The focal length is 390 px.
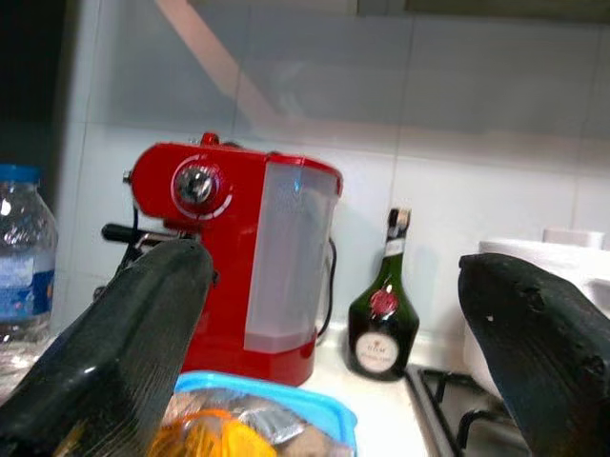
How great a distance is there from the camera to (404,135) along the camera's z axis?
0.61 metres

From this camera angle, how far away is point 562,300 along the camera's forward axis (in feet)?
0.22

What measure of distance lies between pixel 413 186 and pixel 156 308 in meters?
0.58

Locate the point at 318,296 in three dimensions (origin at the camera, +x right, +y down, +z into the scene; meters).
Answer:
(0.017, 0.094, 0.499)

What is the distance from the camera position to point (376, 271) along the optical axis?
0.61 meters

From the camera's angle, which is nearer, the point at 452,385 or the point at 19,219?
the point at 19,219

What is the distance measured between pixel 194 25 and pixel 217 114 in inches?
6.34

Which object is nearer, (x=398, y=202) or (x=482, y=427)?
(x=482, y=427)

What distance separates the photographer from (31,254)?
0.929 ft

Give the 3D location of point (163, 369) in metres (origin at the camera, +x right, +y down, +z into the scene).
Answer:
(-0.027, 0.028, 0.072)

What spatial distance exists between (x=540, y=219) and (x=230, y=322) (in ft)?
1.63

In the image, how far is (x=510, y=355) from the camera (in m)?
0.08

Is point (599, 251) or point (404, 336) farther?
point (404, 336)

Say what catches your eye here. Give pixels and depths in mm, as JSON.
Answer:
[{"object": "red coffee machine", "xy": [237, 276], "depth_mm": 438}, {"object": "dark green bottle", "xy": [381, 324], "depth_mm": 515}]

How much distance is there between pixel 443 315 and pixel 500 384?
563mm

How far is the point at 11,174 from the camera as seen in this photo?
0.28 m

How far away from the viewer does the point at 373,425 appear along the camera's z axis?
15.90 inches

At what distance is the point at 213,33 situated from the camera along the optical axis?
2.148 ft
